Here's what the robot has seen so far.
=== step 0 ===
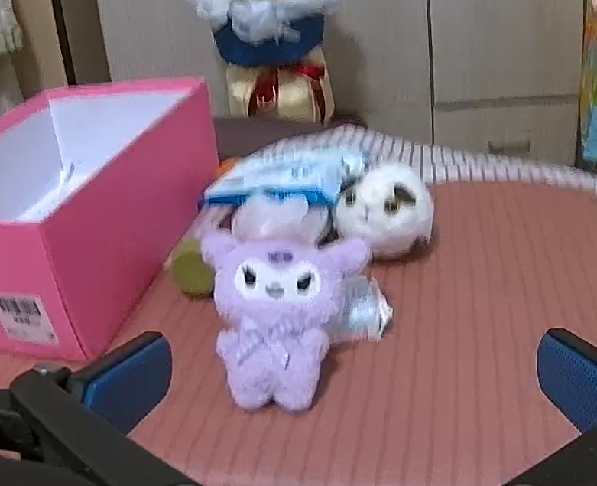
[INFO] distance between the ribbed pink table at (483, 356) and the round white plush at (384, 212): 121 millimetres
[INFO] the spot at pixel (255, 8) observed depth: 832 millimetres
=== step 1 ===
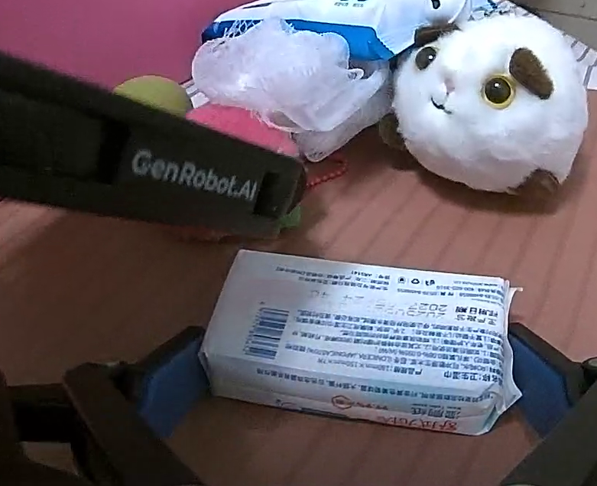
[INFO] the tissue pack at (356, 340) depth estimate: 127 millimetres
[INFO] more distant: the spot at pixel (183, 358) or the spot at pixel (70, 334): the spot at pixel (70, 334)
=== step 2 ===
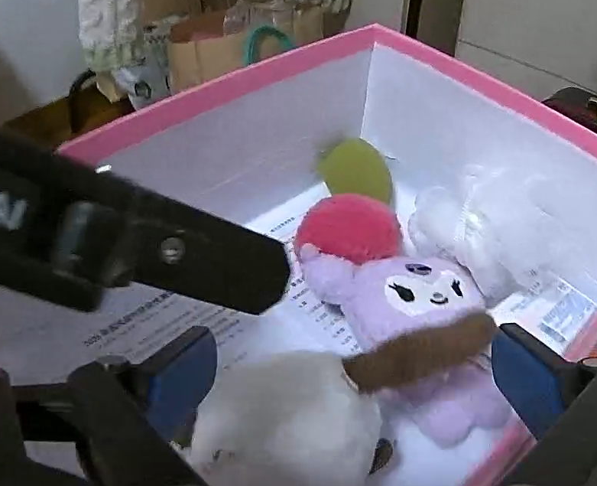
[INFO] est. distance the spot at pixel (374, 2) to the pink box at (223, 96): 990 millimetres
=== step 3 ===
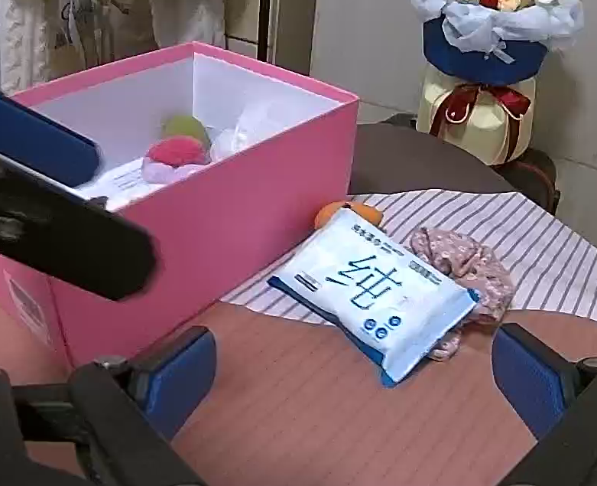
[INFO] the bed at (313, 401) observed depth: 333 millimetres
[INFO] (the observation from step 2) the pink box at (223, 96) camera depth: 280 millimetres
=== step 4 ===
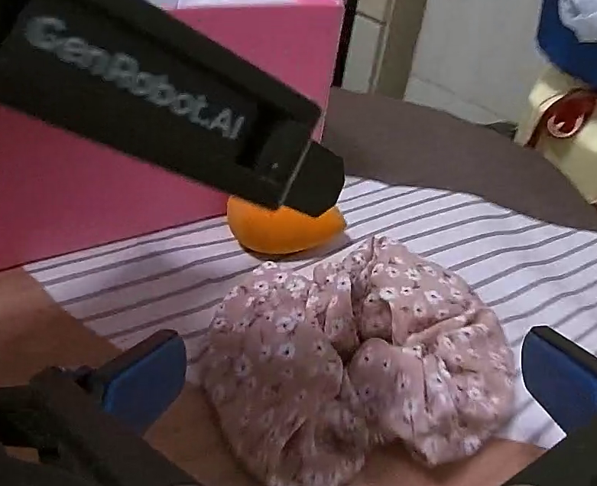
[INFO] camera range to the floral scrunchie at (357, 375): 178 millimetres
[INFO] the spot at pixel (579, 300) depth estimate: 285 millimetres
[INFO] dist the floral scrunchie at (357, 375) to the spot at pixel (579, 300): 173 millimetres
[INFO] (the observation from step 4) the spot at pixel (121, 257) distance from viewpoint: 250 millimetres
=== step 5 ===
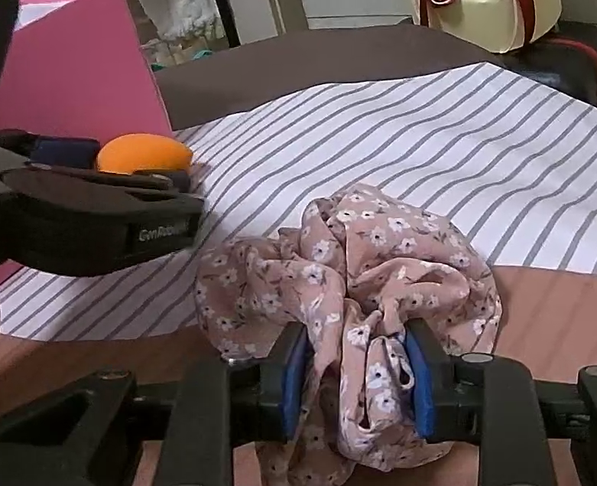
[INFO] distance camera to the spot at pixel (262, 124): 315 millimetres
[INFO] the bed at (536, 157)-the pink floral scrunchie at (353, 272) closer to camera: the pink floral scrunchie
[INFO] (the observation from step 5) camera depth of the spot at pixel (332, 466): 124 millimetres
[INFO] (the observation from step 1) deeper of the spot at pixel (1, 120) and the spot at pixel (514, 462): the spot at pixel (514, 462)
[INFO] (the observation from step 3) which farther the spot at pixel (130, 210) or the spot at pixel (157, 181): the spot at pixel (157, 181)
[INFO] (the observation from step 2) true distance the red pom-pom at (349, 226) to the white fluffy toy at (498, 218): 77 millimetres
